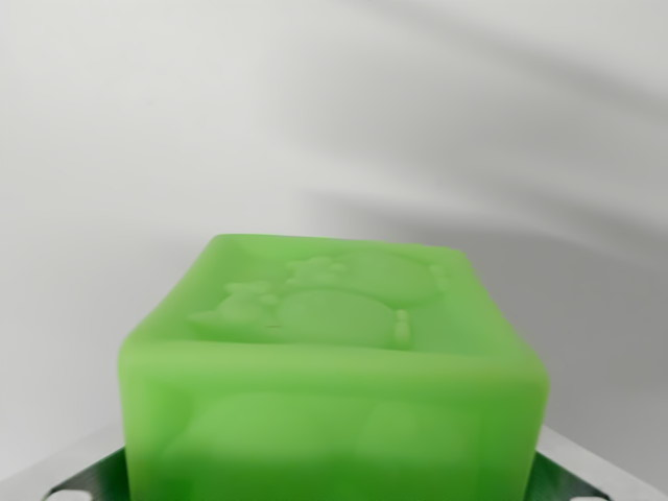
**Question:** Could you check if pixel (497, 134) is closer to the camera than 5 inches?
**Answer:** No.

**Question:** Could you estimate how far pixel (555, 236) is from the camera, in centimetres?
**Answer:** Roughly 19 centimetres.

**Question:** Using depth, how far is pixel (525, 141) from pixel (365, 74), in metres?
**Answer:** Roughly 0.06 metres.

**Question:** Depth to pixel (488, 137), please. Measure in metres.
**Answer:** Roughly 0.18 metres.

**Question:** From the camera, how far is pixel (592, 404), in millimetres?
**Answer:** Roughly 207 millimetres.

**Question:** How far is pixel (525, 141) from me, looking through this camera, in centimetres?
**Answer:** Roughly 18 centimetres.

